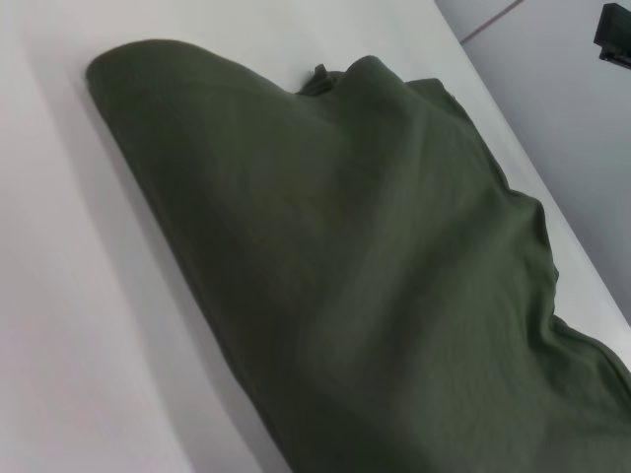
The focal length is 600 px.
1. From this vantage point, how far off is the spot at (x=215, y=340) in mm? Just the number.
204
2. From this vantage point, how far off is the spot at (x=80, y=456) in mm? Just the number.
153
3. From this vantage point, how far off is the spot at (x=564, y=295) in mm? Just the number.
540
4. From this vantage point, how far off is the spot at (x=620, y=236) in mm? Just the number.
715
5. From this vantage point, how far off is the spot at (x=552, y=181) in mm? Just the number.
735
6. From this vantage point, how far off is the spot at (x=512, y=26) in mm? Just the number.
711
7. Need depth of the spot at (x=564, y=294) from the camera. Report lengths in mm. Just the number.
541
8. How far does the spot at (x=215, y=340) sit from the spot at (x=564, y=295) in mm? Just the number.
424
